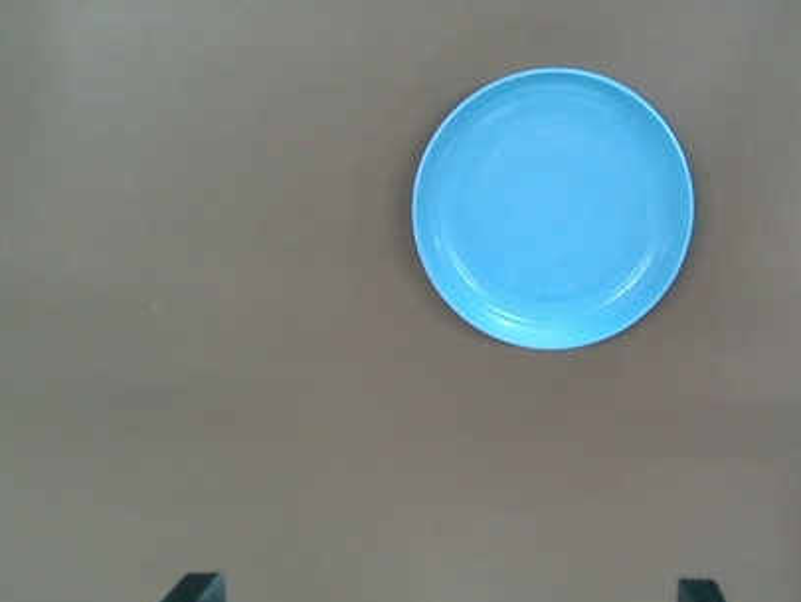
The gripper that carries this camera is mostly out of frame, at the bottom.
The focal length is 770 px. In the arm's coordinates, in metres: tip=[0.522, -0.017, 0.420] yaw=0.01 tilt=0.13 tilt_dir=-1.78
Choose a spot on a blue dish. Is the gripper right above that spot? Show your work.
Blue dish: at (552, 208)
Spot straight below the gripper: (504, 264)
Gap right in the image ≈ 0.035 m
Gap up in the image ≈ 0.041 m
Image right, in the arm's axes = (cos(yaw), sin(yaw)) = (cos(0.01), sin(0.01)) = (1.000, 0.010)
Image up, in the arm's axes = (-sin(yaw), cos(yaw)) = (-0.010, 1.000)
Move = gap right × image right + gap up × image up = 0.035 × (1.000, 0.010) + 0.041 × (-0.010, 1.000) = (0.035, 0.041) m
Target = tip + move = (0.522, -0.017) + (0.035, 0.041) = (0.557, 0.024) m
Length of the move = √(0.035² + 0.041²) = 0.054 m
Lined up (within 0.02 m)? 0.054 ≥ 0.02, so no
